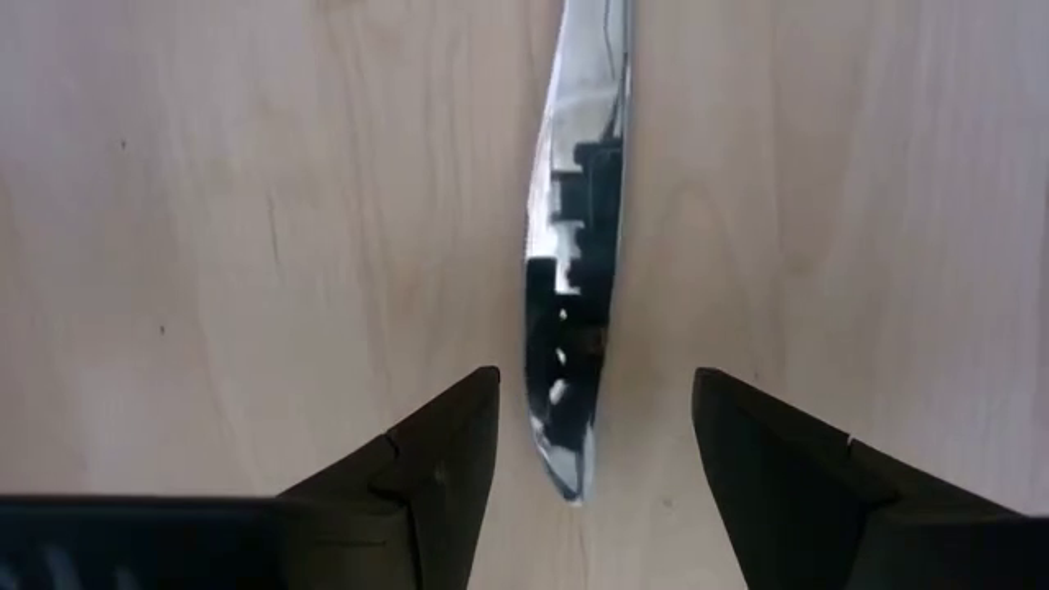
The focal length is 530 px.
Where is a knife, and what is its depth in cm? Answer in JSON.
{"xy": [572, 246], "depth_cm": 11.3}
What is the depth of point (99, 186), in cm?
13.2
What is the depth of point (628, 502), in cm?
12.4
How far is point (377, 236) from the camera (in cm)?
12.3
